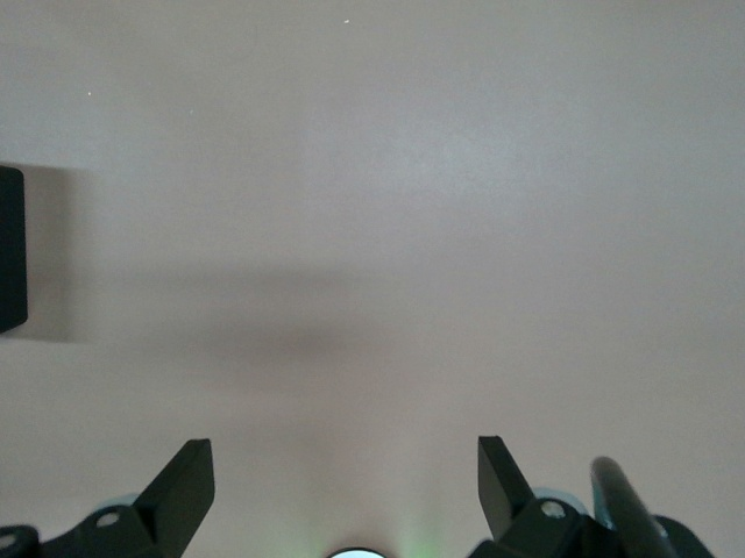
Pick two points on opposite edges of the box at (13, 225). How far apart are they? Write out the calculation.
True size ≈ 22.2 cm
Endpoints: (13, 167), (13, 328)
Size in the image = 328 - 167 = 161 px
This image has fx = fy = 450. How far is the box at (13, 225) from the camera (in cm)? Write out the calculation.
Depth = focal length * true size / size in the image = 450 * 22.2 / 161 = 62.0 cm
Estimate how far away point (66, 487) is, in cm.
70.6
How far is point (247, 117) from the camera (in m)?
0.611
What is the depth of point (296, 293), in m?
0.653
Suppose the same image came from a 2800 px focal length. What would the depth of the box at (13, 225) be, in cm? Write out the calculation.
Depth = focal length * true size / size in the image = 2800 * 22.2 / 161 = 386.1 cm
